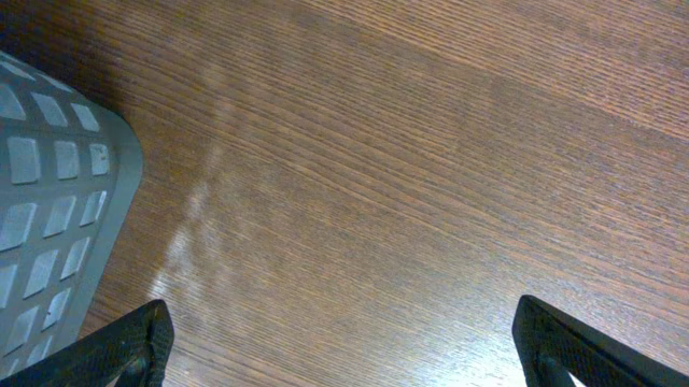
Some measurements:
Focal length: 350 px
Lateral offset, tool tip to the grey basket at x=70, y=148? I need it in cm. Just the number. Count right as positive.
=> -14.0
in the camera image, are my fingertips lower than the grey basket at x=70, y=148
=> yes
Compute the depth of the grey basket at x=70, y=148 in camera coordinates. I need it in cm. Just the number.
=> 17.7
